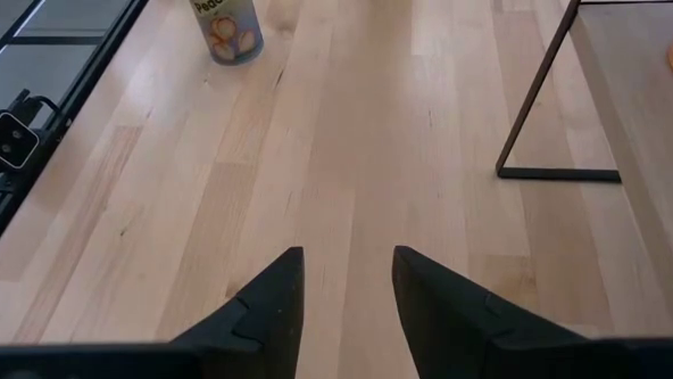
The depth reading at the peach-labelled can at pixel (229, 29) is 400 millimetres.
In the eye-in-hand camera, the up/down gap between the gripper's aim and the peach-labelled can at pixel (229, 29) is 96 millimetres up.
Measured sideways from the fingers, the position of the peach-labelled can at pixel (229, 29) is 110 millimetres to the left.
